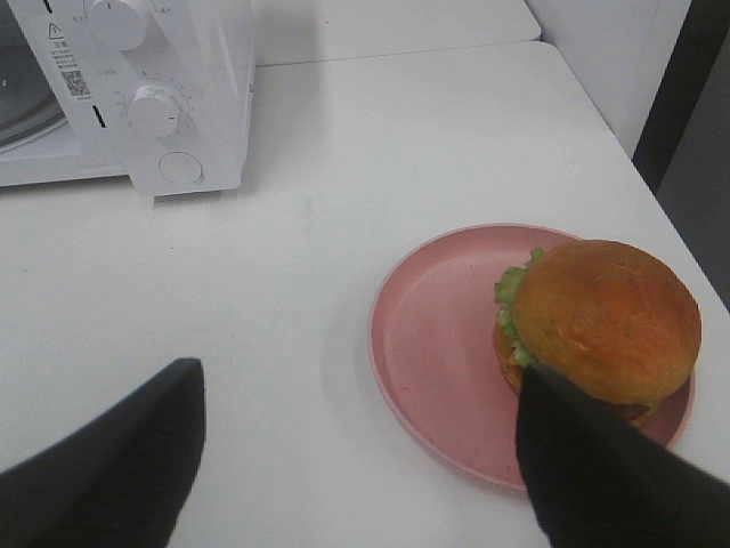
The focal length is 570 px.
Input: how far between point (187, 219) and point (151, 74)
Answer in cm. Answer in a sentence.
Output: Measured point to point, point (187, 219) and point (151, 74) are 13.9 cm apart.
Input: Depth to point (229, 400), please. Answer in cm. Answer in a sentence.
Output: The distance from the camera to point (229, 400) is 39.7 cm.
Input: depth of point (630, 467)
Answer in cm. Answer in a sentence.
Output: Seen from the camera, point (630, 467) lies at a depth of 8.0 cm.
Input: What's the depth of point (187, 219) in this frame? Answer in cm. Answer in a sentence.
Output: In camera coordinates, point (187, 219) has a depth of 52.0 cm.
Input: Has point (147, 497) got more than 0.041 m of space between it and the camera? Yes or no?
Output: yes
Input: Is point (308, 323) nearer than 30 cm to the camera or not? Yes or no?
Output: no
